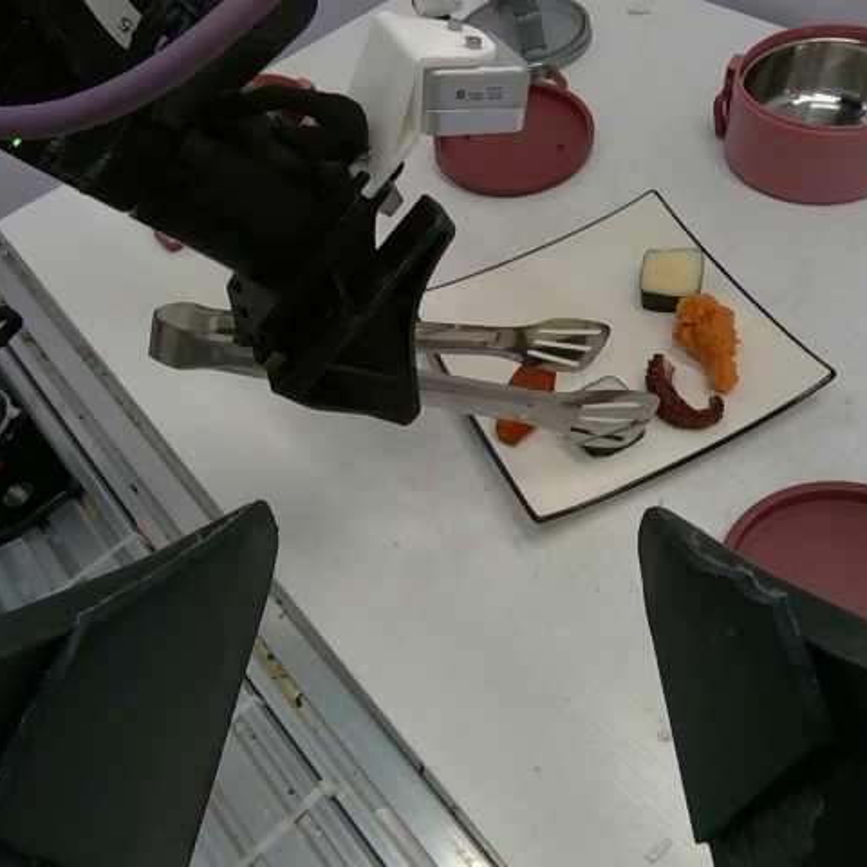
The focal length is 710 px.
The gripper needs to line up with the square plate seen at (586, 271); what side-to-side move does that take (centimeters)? 8 to the right
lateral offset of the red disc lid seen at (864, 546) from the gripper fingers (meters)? 0.22 to the right
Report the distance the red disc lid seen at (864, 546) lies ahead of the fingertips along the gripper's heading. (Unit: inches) 5
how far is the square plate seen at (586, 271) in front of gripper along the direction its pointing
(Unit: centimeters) 36
